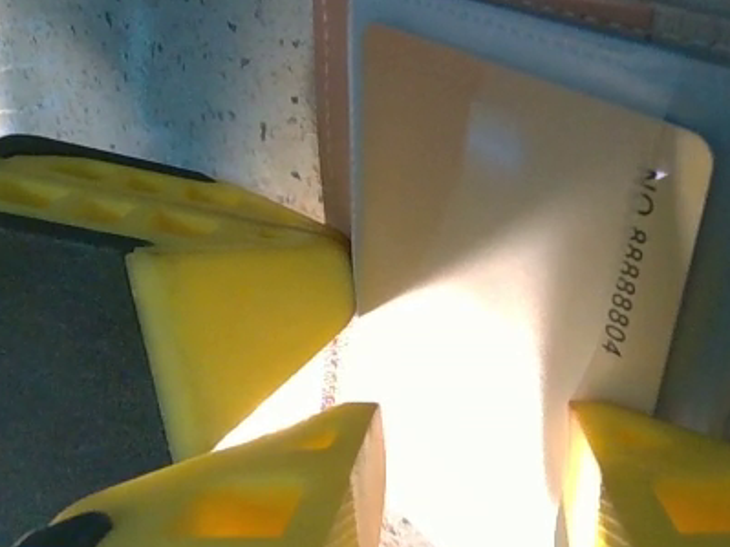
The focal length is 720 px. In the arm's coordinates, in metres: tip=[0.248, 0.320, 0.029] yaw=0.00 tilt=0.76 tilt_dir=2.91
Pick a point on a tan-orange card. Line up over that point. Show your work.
Tan-orange card: pixel (515, 258)
Going straight down, the gripper lands at: (519, 404)
Error right in the image ≈ -0.001 m
Error up in the image ≈ 0.022 m
Image right, in the arm's axes = (cos(yaw), sin(yaw)) = (cos(0.00), sin(0.00)) = (1.000, 0.000)
Image up, in the arm's axes = (-sin(yaw), cos(yaw)) = (0.000, 1.000)
Move = error right × image right + error up × image up = -0.001 × (1.000, 0.000) + 0.022 × (0.000, 1.000) = (-0.001, 0.022) m
Goal = tip + move = (0.248, 0.320) + (-0.001, 0.022) = (0.247, 0.342) m
Length of the move = √((-0.001)² + 0.022²) = 0.022 m
Lined up before moving (within 0.02 m)? 0.022 ≥ 0.02, so no
